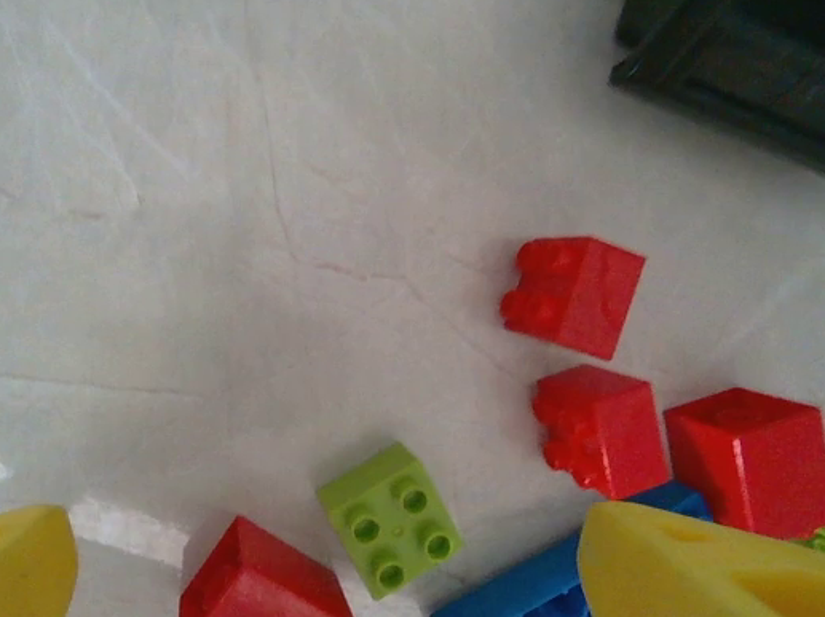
Query: Trimming a strip off just one side edge, which side, left or right, would you crop to cut out the red brick at (x=267, y=611) but keep the lime green brick at (x=391, y=517)?
A: left B: right
Result: A: left
Query: Would the centre of the photo get closer to the red brick at (x=267, y=611) if the red brick at (x=267, y=611) were nudged slightly leftward?
A: no B: yes
Result: A: no
